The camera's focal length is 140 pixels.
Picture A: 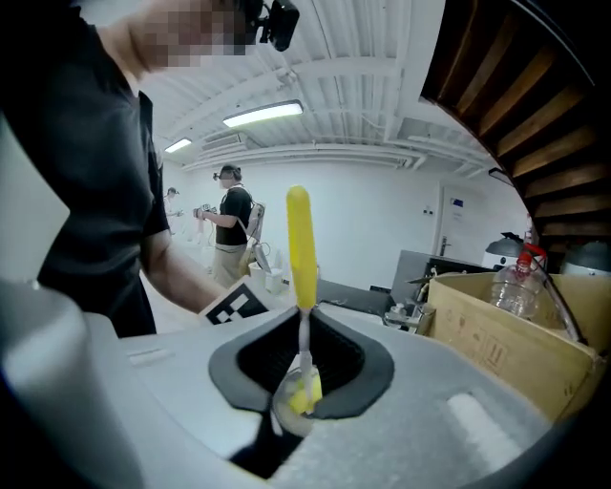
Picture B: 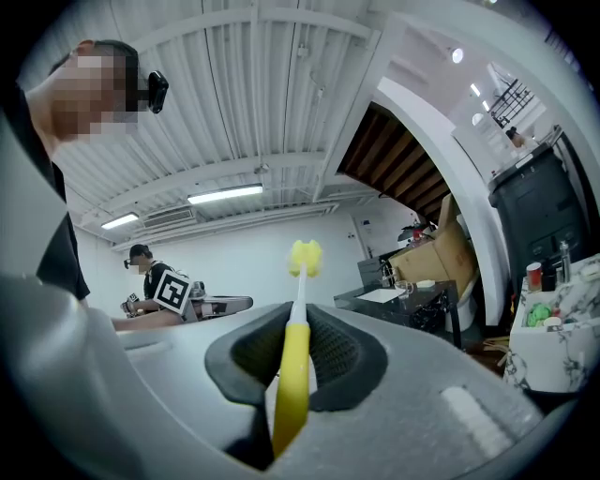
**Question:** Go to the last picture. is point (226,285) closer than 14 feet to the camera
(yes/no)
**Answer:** yes

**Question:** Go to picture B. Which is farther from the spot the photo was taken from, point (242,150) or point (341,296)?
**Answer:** point (242,150)

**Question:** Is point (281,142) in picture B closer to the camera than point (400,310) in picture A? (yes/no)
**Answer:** no

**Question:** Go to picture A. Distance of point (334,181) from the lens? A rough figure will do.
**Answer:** ~8 feet

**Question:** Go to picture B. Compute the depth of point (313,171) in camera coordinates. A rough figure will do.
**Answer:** ~8 feet

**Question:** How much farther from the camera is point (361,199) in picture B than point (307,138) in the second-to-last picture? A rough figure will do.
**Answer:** 4 feet

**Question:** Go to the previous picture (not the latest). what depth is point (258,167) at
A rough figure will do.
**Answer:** ~10 feet

